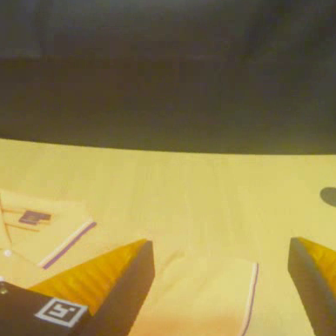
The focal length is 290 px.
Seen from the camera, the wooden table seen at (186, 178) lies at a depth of 17.5 inches.
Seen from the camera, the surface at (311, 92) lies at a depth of 17.1 inches.
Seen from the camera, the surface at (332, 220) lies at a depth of 13.8 inches.
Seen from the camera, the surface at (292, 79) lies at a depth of 16.6 inches.
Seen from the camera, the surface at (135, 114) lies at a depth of 18.8 inches.
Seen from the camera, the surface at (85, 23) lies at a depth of 15.3 inches.
